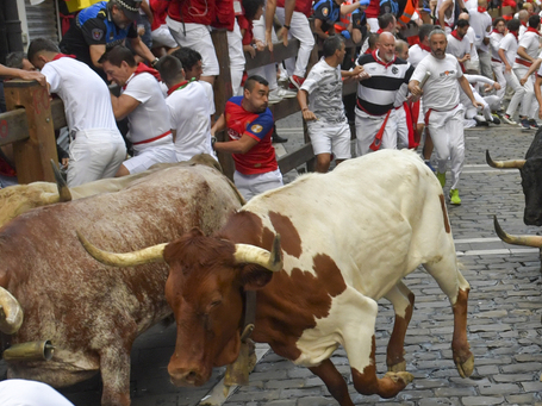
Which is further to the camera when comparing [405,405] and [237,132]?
[237,132]

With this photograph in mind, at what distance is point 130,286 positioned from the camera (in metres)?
6.10

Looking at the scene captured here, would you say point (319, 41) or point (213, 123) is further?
point (319, 41)

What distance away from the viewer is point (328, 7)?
550 inches

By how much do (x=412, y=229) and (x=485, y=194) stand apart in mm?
6318

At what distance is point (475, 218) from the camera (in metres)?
11.4

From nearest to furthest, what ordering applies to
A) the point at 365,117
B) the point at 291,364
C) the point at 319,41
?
1. the point at 291,364
2. the point at 365,117
3. the point at 319,41

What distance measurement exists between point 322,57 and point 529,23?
12.1 metres

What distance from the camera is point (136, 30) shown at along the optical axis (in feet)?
32.5

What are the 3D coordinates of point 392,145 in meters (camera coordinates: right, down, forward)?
(1.57, -0.74, 11.58)

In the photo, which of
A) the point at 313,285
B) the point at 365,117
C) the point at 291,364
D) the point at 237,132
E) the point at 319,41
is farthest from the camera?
the point at 319,41

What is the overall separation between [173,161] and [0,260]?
2946 millimetres

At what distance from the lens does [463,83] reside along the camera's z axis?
1237 centimetres

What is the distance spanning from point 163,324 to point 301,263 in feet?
5.77

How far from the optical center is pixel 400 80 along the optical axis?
1140 cm

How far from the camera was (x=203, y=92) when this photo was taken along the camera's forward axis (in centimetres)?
850

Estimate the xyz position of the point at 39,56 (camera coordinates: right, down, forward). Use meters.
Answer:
(-2.09, -1.32, 8.08)

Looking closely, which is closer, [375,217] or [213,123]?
[375,217]

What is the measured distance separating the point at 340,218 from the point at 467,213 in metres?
6.05

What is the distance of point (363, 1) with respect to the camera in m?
17.8

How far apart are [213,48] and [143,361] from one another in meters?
4.24

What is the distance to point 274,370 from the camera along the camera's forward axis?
23.9 feet

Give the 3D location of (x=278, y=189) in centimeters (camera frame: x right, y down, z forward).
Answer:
(5, -9, 607)
